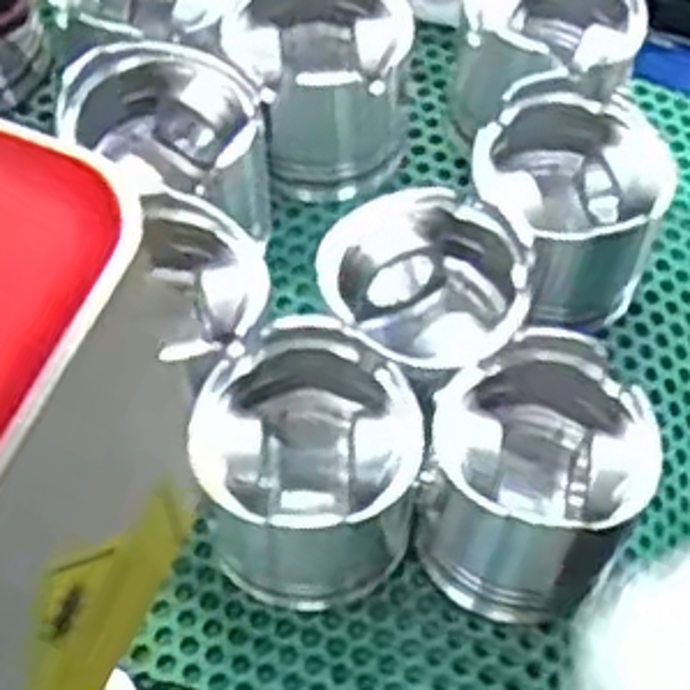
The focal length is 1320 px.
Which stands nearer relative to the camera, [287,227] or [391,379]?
[391,379]

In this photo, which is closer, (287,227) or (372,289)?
(372,289)

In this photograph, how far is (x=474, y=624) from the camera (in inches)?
22.72

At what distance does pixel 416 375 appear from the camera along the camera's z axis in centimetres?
56.2

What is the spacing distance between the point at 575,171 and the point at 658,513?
17.6 cm

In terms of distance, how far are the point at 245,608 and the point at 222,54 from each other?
0.270m

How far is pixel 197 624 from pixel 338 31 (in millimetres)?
322

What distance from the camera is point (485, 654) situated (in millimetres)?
570

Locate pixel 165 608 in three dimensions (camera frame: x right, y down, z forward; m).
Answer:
(-0.078, 0.114, 0.577)

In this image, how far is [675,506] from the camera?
0.639 meters

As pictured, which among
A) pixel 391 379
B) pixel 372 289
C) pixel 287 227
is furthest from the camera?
pixel 287 227

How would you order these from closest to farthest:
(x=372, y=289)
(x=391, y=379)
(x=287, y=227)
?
(x=391, y=379), (x=372, y=289), (x=287, y=227)

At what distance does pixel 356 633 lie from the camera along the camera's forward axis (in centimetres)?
57.4

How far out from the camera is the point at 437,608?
580 millimetres

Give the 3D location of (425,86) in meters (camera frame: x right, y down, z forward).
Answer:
(0.046, -0.146, 0.754)

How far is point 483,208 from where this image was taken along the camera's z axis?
0.595m

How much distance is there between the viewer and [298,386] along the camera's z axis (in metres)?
0.587

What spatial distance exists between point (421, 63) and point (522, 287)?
23.1 cm

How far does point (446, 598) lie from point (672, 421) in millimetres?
159

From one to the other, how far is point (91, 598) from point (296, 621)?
0.365m

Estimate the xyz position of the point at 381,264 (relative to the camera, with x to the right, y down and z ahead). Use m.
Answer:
(0.017, -0.037, 0.608)

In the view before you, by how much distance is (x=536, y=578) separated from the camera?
544mm
